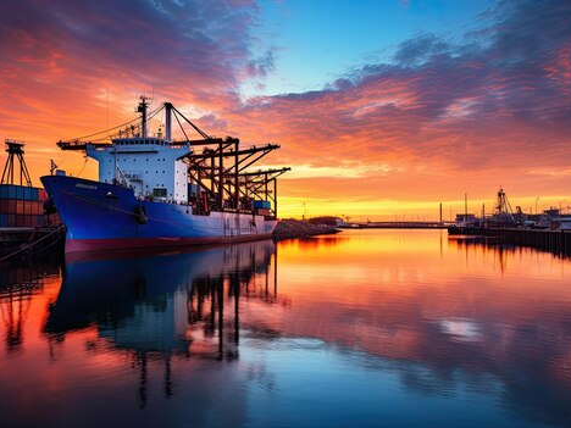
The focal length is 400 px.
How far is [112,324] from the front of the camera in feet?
41.2

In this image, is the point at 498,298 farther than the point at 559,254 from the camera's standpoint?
No

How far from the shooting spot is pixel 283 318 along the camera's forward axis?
46.7 ft

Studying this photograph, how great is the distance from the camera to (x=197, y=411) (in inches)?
268

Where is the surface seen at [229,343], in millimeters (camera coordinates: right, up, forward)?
(-1538, -3553, 10959)

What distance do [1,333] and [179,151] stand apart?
1265 inches

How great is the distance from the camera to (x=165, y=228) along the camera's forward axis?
128 feet

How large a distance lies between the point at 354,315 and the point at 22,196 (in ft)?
192

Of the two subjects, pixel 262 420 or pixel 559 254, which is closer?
pixel 262 420

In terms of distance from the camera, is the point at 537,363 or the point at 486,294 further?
the point at 486,294

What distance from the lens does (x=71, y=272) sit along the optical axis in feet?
78.9

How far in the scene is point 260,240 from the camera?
78278 mm

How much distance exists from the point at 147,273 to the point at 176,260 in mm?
8314

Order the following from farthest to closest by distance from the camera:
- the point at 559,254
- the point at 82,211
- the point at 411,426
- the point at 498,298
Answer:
the point at 559,254
the point at 82,211
the point at 498,298
the point at 411,426

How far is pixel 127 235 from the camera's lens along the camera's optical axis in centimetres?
3498

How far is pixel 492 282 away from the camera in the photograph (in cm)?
2454

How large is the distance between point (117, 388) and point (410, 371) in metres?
6.19

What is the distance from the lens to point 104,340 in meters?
10.8

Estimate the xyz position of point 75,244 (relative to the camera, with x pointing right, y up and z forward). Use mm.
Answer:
(-17076, -2478, 31608)

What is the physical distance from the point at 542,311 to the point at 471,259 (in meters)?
27.3

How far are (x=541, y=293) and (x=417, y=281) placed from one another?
21.2ft

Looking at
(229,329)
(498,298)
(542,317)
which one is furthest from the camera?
(498,298)

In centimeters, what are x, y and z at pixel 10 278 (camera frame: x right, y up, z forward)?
(-1547, -364, 2170)
